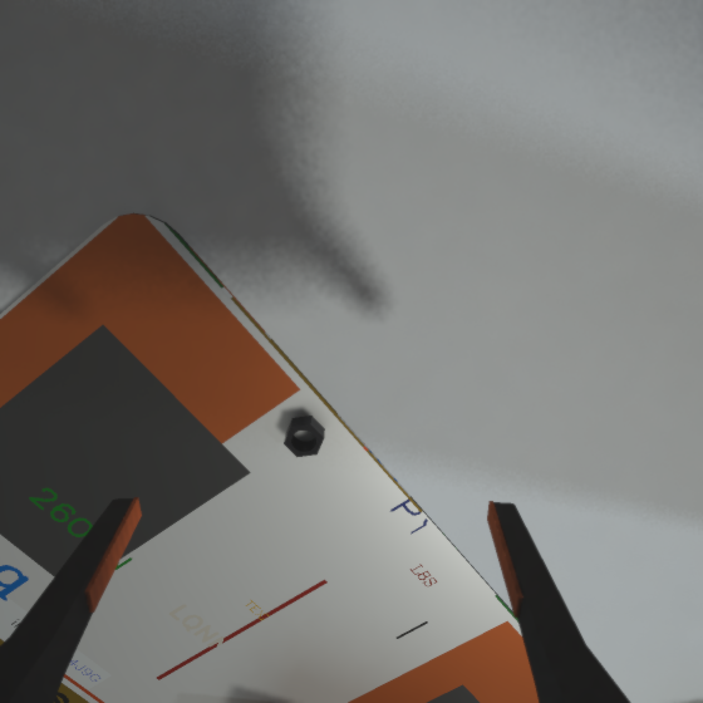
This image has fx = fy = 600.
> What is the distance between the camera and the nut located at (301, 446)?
16.6 cm
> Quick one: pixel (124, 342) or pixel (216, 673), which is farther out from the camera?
pixel (216, 673)
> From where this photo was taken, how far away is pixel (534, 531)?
18.2 cm
